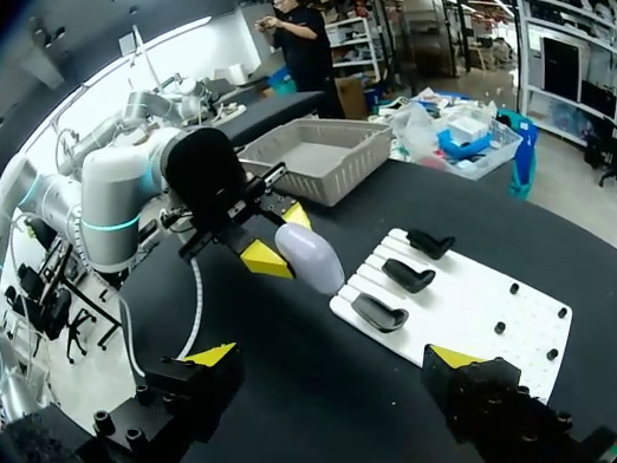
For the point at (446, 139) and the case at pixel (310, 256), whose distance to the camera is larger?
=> the point at (446, 139)
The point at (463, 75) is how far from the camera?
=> approximately 361.6 centimeters
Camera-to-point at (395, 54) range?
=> approximately 264.1 centimeters
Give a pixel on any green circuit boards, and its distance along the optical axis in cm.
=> The camera can't see the green circuit boards from here.
